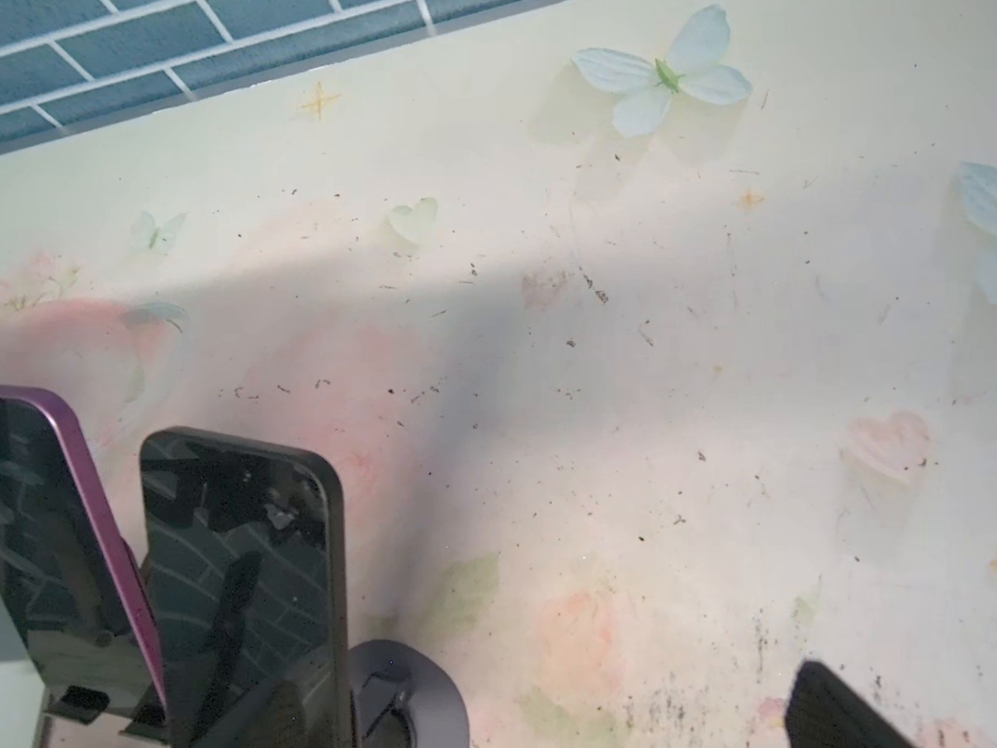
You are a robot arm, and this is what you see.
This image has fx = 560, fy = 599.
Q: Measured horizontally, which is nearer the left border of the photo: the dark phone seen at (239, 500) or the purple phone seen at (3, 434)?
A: the purple phone
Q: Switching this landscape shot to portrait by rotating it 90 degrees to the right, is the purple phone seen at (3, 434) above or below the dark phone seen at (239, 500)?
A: above
